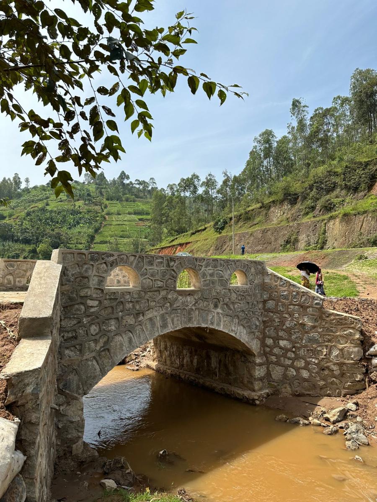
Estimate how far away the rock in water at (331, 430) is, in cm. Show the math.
Edge pixels: (323, 430), (338, 430)
Physical size ≈ 33.7 cm
Size in the image = 338 - 323 = 15 px
Focal length ≈ 340 px
Depth = focal length · physical size / size in the image = 340 · 33.7 / 15 = 763.9 cm
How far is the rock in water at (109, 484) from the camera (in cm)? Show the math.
Edge pixels: (100, 483), (117, 485)
Physical size ≈ 24.4 cm
Size in the image = √((117 - 100)² + (485 - 483)²) = 17 px
Depth = focal length · physical size / size in the image = 340 · 24.4 / 17 = 488.0 cm
